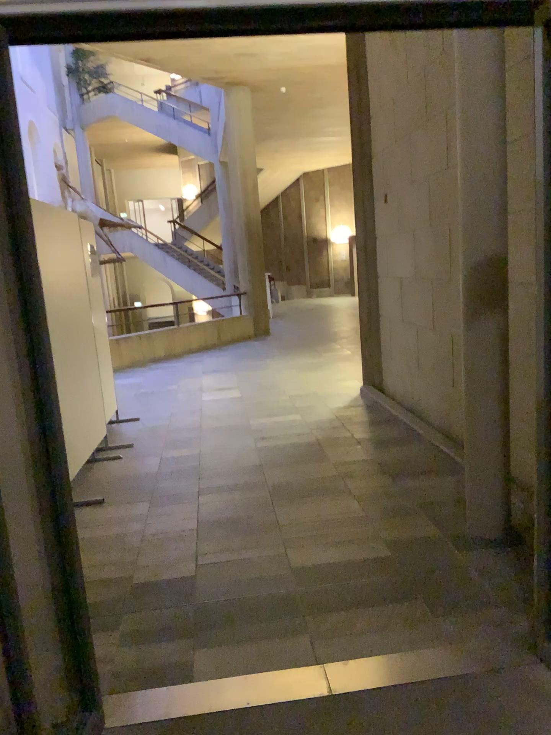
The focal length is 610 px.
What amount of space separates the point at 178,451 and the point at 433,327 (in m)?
2.23

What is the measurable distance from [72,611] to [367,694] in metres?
1.01

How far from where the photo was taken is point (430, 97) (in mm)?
4574

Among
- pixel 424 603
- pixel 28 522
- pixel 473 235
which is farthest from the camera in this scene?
pixel 473 235

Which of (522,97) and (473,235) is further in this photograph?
(522,97)

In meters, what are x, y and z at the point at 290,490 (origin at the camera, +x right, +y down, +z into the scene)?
(0.10, 0.84, 3.88)

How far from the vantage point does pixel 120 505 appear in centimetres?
385

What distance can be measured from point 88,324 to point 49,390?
2.78 m

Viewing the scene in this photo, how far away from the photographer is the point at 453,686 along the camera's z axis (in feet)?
6.68

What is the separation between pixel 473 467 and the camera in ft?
10.0

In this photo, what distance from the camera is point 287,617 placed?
2496 millimetres

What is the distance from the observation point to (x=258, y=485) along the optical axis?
403 centimetres

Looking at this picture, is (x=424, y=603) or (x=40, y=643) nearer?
(x=40, y=643)

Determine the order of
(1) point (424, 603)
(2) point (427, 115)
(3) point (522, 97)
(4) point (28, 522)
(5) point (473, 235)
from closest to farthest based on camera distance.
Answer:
(4) point (28, 522), (1) point (424, 603), (5) point (473, 235), (3) point (522, 97), (2) point (427, 115)

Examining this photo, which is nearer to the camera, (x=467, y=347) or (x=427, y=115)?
(x=467, y=347)

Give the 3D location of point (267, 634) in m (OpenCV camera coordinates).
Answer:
(-0.03, 1.07, 2.39)

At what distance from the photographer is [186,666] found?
87.8 inches

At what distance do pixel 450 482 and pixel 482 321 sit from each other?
50.8 inches

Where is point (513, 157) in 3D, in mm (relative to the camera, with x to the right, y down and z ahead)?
(1217, -1024, 3107)

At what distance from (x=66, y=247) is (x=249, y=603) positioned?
2.83 metres

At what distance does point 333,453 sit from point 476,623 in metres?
2.22

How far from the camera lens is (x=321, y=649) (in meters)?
2.28

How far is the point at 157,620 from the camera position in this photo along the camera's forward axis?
8.30ft
